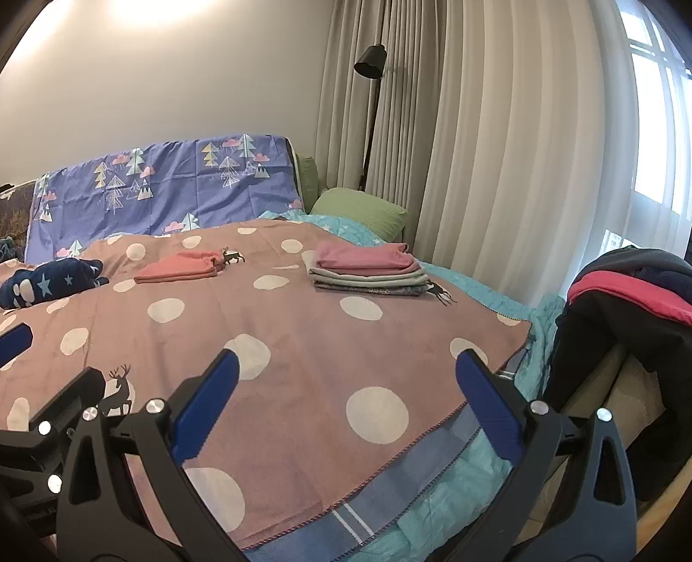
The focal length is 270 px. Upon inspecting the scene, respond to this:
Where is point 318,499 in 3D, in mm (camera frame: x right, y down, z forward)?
(-24, 193, 177)

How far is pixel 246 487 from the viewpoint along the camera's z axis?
17.4 centimetres

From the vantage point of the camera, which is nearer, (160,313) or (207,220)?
(160,313)

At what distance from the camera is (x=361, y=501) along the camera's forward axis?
0.18 meters

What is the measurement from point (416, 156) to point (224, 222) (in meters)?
0.88

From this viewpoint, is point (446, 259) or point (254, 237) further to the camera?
point (446, 259)

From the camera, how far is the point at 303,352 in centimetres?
32.9

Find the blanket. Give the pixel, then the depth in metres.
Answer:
(302,355), 0.325 metres

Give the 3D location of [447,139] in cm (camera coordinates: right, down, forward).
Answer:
(41.3, -57.1, 91.8)

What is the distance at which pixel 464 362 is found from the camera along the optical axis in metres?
0.10

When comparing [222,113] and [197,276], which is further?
[222,113]

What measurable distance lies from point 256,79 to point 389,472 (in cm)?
176.9

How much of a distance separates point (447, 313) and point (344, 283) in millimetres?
196

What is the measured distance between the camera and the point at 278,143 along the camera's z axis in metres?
1.27

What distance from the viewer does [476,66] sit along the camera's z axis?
70.2 cm

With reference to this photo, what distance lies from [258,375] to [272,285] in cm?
20.4

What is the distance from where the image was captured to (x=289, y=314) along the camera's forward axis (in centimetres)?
39.1

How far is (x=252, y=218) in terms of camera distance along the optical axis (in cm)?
114.3
